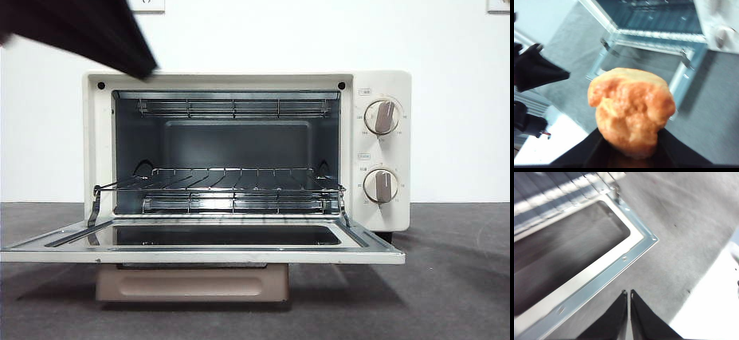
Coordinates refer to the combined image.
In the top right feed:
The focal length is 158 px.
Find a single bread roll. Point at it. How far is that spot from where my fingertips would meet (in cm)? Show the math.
Where the fingertips would meet: at (630, 121), depth: about 12.3 cm
Single bread roll: at (631, 110), depth: about 7.9 cm
Ahead = object depth - fingertip depth = 7.9 - 12.3 = -4.4 cm
Right of the fingertips: about 0.0 cm
Down from the fingertips: about -1.6 cm
Straight-line distance = sqrt(ahead^2 + right^2 + down^2) = sqrt((-4.4)^2 + 0.0^2 + (-1.6)^2) = 4.7 cm
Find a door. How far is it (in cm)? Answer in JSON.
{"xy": [686, 75], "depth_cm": 31.6}
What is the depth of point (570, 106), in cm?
51.3
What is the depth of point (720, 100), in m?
0.294
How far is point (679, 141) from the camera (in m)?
0.084
